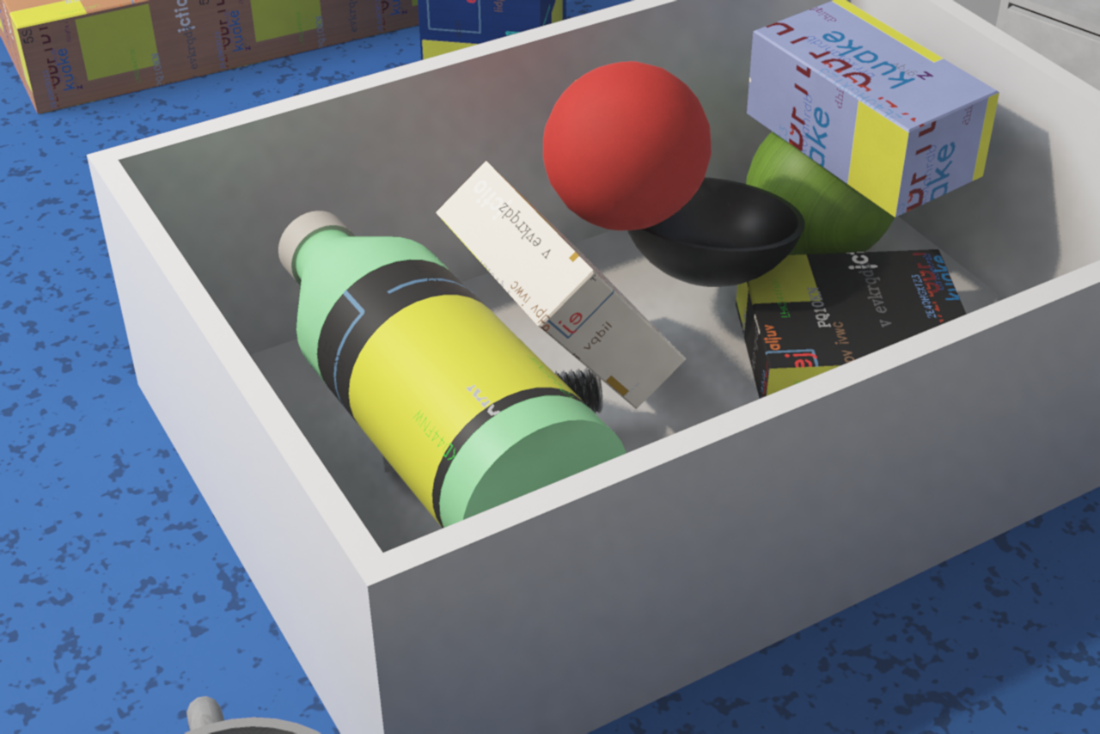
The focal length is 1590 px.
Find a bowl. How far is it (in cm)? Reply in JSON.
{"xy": [725, 227], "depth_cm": 73.2}
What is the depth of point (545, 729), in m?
0.55
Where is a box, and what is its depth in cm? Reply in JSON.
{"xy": [559, 286], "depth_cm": 59.3}
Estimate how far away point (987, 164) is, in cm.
72.6
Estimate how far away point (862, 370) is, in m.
0.53
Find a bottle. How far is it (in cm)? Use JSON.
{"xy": [434, 372], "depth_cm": 53.4}
